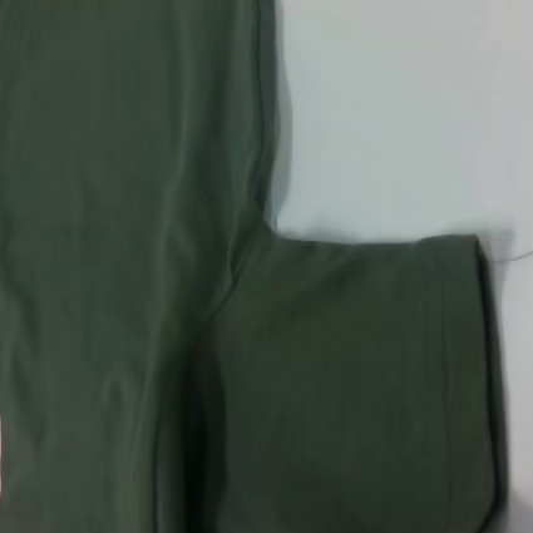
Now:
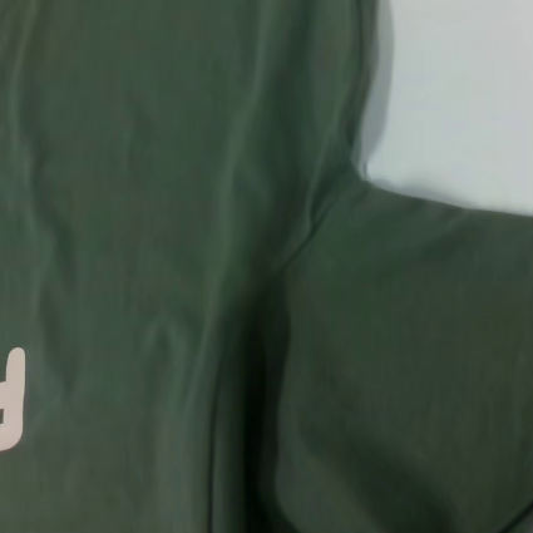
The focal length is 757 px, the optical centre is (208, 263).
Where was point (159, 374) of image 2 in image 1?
[114, 423]
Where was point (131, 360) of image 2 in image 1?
[90, 413]
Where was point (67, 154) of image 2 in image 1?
[28, 232]
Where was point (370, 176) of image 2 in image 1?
[280, 227]
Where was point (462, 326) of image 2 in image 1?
[356, 355]
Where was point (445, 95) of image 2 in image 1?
[334, 156]
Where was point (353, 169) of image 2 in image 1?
[264, 224]
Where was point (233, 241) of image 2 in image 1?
[168, 297]
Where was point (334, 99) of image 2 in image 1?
[245, 166]
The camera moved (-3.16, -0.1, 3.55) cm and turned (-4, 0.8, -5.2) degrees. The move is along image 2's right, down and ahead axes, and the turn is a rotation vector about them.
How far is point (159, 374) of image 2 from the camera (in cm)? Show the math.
Same point in image 1: (114, 423)
Lens distortion: small
With the camera's turn undone = (114, 423) rotated by (4, -0.8, 5.2) degrees = (93, 359)
Disparity in x = 93 − 159 = -66 px
Pixels from centre = 93 − 208 = -115 px
Depth = (focal length × move right − pixels from centre × move ahead) / disparity = (757 × (-3.16) − (-115) × 3.55) / (-66) = (-2392.12 − (-408.25)) / (-66) = -1983.87 / (-66) = 30.1 cm
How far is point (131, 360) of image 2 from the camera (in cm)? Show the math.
Same point in image 1: (90, 413)
Lens distortion: small
With the camera's turn undone = (90, 413) rotated by (4, -0.8, 5.2) degrees = (70, 347)
Disparity in x = 70 − 131 = -61 px
Pixels from centre = 70 − 208 = -138 px
Depth = (focal length × move right − pixels from centre × move ahead) / disparity = (757 × (-3.16) − (-138) × 3.55) / (-61) = (-2392.12 − (-489.9)) / (-61) = -1902.22 / (-61) = 31.2 cm
